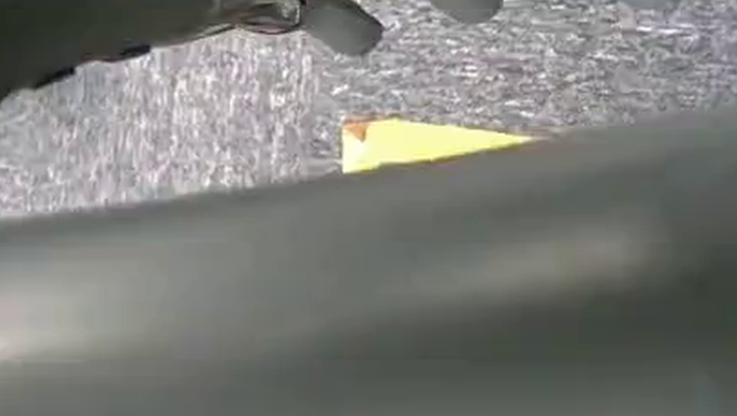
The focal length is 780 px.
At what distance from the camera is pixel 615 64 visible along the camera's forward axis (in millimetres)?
621

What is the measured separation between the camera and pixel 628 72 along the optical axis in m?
0.614

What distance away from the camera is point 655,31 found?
600 mm

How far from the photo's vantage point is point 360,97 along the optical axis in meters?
0.782

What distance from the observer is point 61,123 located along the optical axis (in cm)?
107.4

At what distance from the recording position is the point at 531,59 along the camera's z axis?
668 millimetres

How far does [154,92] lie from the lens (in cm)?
96.0
